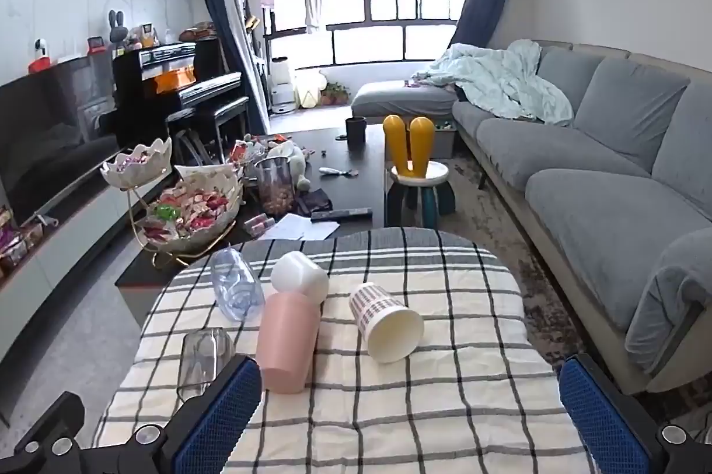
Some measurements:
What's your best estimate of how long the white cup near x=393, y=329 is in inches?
~3.9 in

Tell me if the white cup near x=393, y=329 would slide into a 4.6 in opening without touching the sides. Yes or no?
Yes

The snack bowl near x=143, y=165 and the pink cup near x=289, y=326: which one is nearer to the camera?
The pink cup

